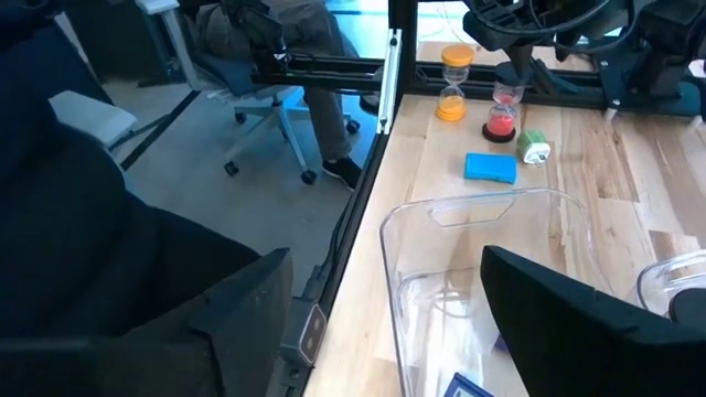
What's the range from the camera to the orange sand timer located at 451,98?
53.5cm
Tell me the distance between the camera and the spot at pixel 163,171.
181.6cm
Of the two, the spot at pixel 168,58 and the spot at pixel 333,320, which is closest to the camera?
the spot at pixel 333,320
